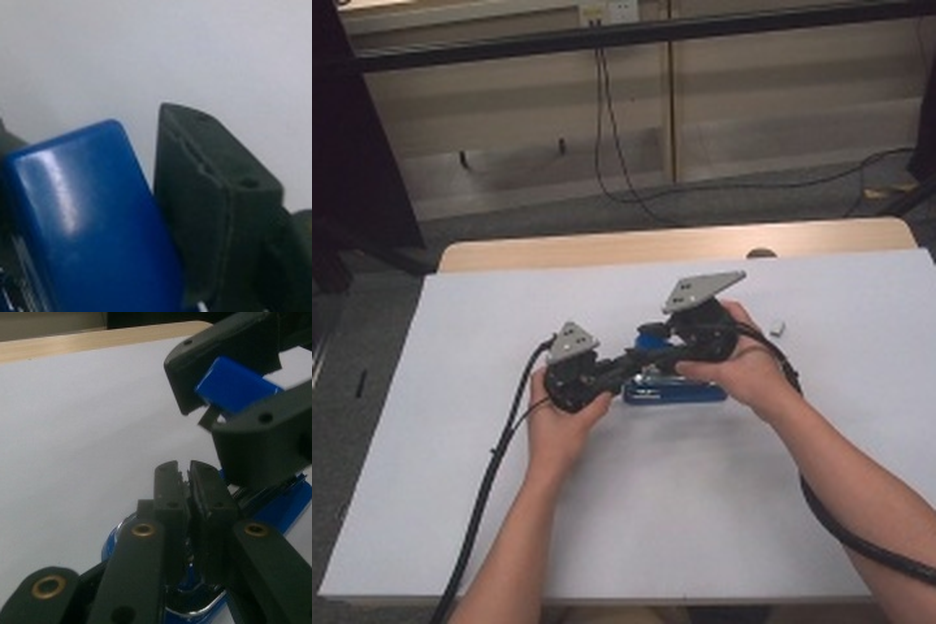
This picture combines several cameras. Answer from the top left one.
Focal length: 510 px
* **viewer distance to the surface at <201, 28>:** 265 mm
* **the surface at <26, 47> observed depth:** 238 mm
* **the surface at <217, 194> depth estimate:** 75 mm
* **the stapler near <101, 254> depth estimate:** 87 mm
